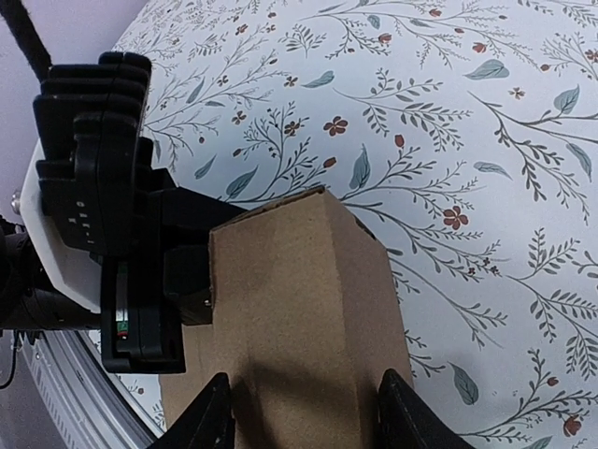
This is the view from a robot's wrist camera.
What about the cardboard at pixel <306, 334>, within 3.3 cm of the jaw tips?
Yes.

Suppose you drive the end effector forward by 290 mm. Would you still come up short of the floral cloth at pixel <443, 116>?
No.

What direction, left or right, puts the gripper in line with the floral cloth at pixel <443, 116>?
Right.

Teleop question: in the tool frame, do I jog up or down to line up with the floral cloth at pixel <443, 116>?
Up.

